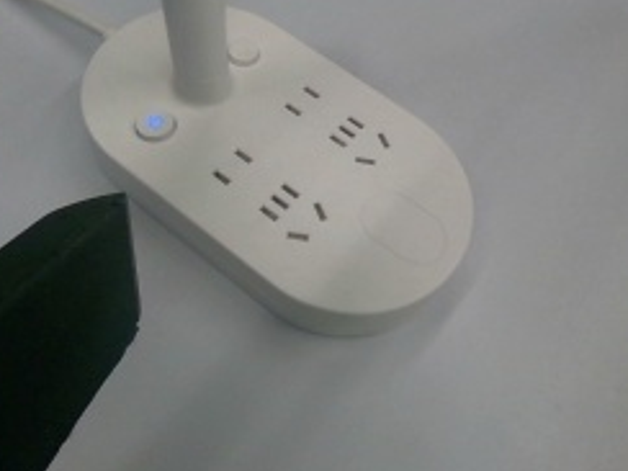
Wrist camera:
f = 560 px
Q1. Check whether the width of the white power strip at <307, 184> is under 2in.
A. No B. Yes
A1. A. No

